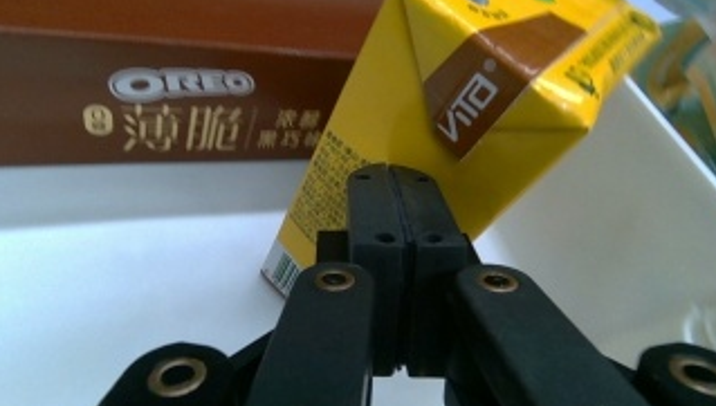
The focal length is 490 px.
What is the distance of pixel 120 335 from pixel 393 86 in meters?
0.10

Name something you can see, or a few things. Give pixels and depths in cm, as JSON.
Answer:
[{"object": "brown Oreo box", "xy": [104, 72], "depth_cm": 13.4}, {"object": "yellow drink carton", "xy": [485, 61], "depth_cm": 8.2}, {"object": "white plastic box", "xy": [687, 229], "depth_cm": 14.1}]

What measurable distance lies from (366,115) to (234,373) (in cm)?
5.6

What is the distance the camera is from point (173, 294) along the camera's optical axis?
147mm

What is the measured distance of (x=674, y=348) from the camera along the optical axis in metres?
0.06

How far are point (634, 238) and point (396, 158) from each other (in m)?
0.10

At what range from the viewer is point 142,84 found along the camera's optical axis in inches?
5.51

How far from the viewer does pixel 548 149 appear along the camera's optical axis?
8.2 cm

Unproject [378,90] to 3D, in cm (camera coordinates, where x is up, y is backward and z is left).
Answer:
(2.1, -9.3, -0.4)

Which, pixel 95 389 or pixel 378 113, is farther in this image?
pixel 95 389

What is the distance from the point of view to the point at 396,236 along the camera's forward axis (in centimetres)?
7.9

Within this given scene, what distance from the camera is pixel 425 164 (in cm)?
9.5

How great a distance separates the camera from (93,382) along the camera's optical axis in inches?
4.99

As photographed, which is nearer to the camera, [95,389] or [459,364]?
[459,364]

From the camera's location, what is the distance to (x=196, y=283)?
152 mm

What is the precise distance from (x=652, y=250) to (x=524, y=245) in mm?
49

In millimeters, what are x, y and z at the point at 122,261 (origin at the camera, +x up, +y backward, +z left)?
(-18, -148, 72)
